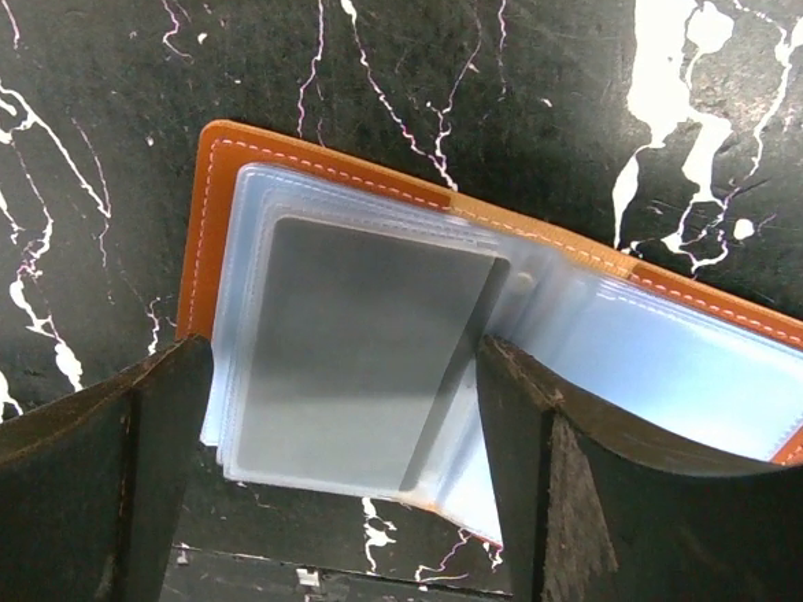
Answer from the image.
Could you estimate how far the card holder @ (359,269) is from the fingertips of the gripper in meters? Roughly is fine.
0.02 meters.
